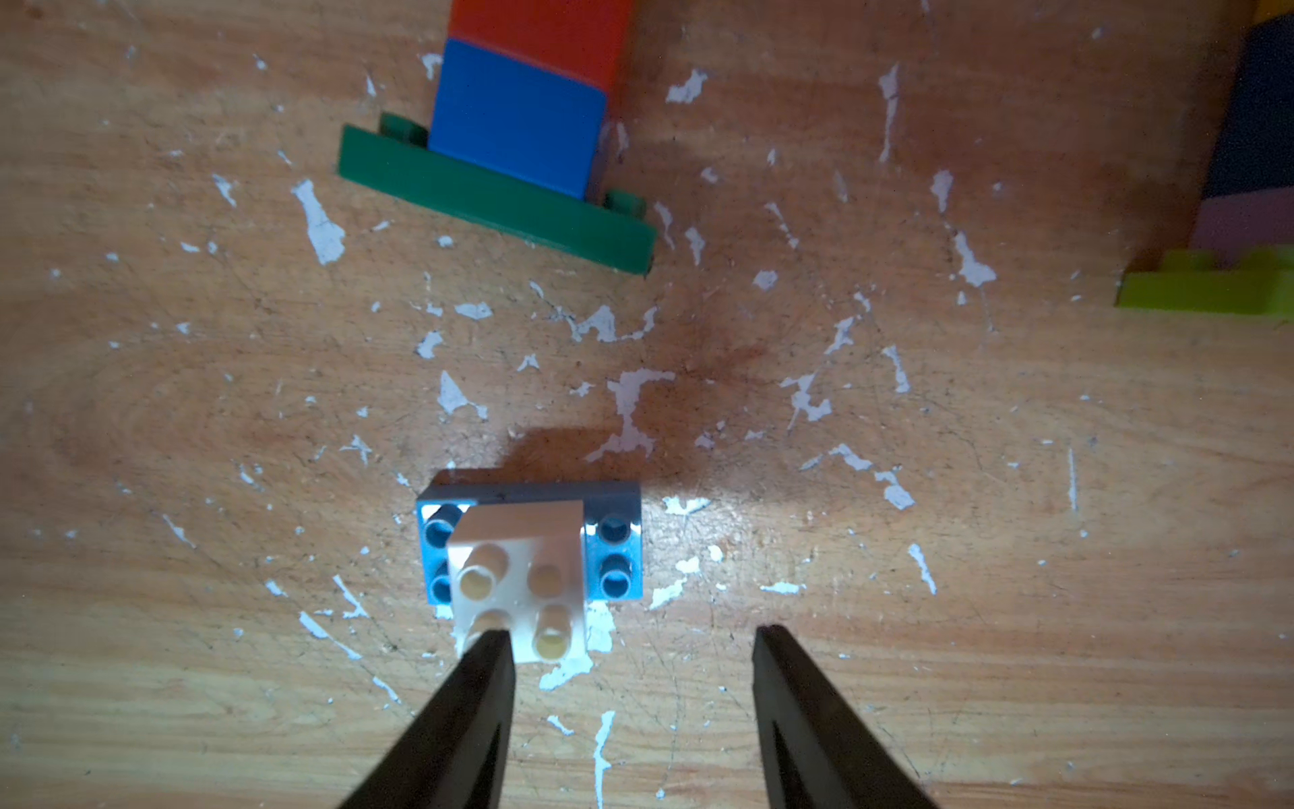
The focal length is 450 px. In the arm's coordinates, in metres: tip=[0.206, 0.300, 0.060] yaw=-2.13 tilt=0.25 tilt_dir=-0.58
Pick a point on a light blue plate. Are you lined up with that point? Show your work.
Light blue plate: at (617, 554)
Going straight down, the gripper lands at: (635, 559)
Gap right in the picture ≈ -0.006 m
Gap up in the picture ≈ 0.001 m
Picture right, in the arm's axes = (cos(yaw), sin(yaw)) = (cos(-2.13), sin(-2.13)) = (-0.531, -0.848)
Picture up, in the arm's axes = (-sin(yaw), cos(yaw)) = (0.848, -0.531)
Move = gap right * picture right + gap up * picture up = -0.006 * (-0.531, -0.848) + 0.001 * (0.848, -0.531) = (0.004, 0.005) m
New position = tip + move = (0.206, 0.300) + (0.004, 0.005) = (0.210, 0.305) m
Distance to move = sqrt(0.004^2 + 0.005^2) = 0.006 m
Lined up (within 0.02 m)? 0.006 < 0.02, so yes
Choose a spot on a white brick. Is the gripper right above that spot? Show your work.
White brick: at (519, 574)
Going straight down, the gripper lands at: (635, 559)
Gap right in the picture ≈ -0.028 m
Gap up in the picture ≈ 0.009 m (measured in the arm's xy plane; from this camera angle, the point appears below the landing spot)
Picture right, in the arm's axes = (cos(yaw), sin(yaw)) = (cos(-2.13), sin(-2.13)) = (-0.531, -0.848)
Picture up, in the arm's axes = (-sin(yaw), cos(yaw)) = (0.848, -0.531)
Move = gap right * picture right + gap up * picture up = -0.028 * (-0.531, -0.848) + 0.009 * (0.848, -0.531) = (0.022, 0.019) m
New position = tip + move = (0.206, 0.300) + (0.022, 0.019) = (0.228, 0.319) m
Distance to move = sqrt(0.022^2 + 0.019^2) = 0.029 m
Lined up (within 0.02 m)? 0.029 >= 0.02, so no
